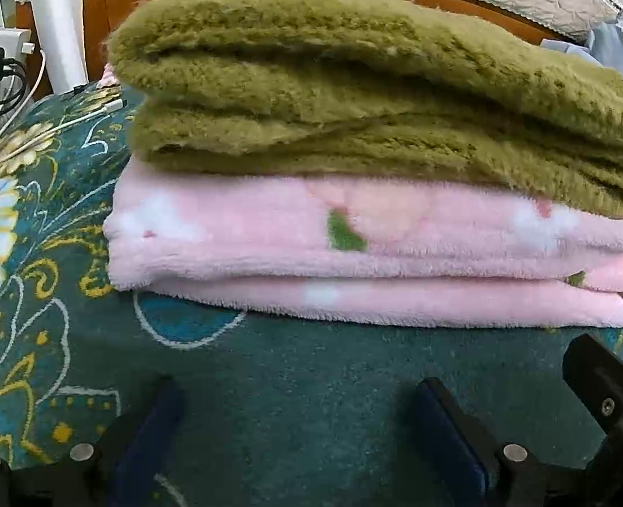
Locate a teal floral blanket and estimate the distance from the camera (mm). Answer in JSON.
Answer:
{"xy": [309, 382], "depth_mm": 112}

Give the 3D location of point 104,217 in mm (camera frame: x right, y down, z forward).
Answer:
(-107, -21, 159)

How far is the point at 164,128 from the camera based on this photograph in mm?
88

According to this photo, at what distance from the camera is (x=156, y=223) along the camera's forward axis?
10.7 centimetres

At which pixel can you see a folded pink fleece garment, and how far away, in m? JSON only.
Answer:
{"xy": [383, 263], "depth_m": 0.112}

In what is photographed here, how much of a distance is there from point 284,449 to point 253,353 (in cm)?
3.6

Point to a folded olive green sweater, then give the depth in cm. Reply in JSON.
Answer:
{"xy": [354, 87], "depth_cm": 8.7}

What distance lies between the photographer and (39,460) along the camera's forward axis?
0.244ft

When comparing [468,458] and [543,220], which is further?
[543,220]

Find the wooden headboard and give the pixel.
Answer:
(117, 8)

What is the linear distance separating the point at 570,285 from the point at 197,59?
0.173 m

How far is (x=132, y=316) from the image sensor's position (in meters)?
0.122

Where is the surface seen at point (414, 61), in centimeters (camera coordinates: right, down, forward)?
(2.6, -4.9, 7.6)

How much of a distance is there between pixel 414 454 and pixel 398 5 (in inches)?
5.19

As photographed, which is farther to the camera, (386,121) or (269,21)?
(386,121)

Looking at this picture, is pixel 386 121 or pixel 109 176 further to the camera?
pixel 109 176

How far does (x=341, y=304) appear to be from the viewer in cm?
12.1

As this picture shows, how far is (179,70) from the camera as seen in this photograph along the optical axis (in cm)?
7.6

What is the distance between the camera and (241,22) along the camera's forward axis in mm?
69

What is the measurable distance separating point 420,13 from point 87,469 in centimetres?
13.7

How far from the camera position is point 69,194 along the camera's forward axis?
0.548 ft
